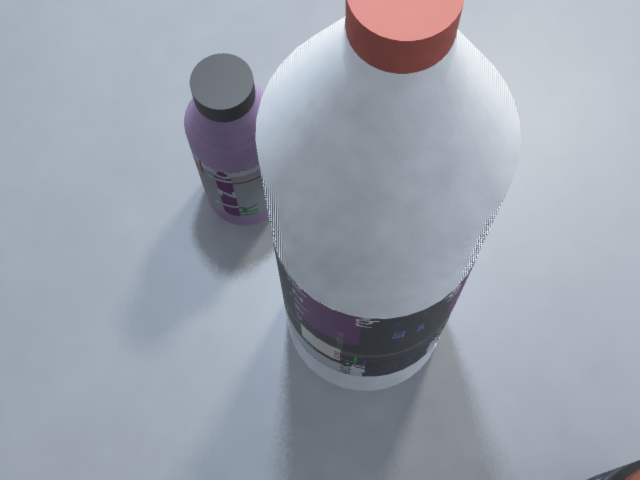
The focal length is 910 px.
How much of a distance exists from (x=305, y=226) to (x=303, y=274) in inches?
2.19

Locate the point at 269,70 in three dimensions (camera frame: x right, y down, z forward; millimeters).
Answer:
(-32, -107, 577)

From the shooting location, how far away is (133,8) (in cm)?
59.4

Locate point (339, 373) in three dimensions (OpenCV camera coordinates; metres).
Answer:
(0.010, 0.069, 0.476)

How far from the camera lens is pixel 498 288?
52.6 centimetres

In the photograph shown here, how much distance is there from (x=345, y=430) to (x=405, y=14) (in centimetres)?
31.7

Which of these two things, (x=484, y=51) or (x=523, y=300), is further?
(x=484, y=51)

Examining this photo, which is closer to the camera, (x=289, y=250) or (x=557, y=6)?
(x=289, y=250)

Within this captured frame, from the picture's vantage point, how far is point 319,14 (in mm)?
590

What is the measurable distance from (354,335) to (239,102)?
122 mm

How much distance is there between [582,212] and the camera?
1.777 feet

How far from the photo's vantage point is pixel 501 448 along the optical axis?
1.627 ft

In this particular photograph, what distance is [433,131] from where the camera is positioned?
259 millimetres

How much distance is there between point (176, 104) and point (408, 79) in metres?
0.349

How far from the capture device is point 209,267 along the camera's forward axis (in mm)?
533

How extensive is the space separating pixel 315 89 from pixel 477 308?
0.284 metres

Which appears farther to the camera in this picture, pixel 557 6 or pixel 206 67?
pixel 557 6

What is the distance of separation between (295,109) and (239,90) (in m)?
0.155

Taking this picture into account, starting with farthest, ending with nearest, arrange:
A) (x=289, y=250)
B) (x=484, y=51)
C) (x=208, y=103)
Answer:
(x=484, y=51)
(x=208, y=103)
(x=289, y=250)

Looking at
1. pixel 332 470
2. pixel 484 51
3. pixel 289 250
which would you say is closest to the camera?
pixel 289 250

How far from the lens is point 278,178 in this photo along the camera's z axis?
0.957 feet

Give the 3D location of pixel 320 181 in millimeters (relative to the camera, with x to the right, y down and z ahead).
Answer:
(0, -18, 278)

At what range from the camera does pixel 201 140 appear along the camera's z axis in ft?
1.485
